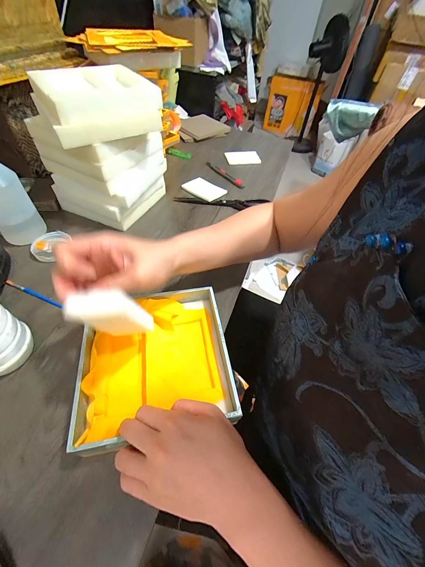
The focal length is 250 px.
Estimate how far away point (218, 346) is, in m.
0.304
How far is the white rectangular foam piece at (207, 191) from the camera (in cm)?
64.3
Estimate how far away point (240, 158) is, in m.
0.759
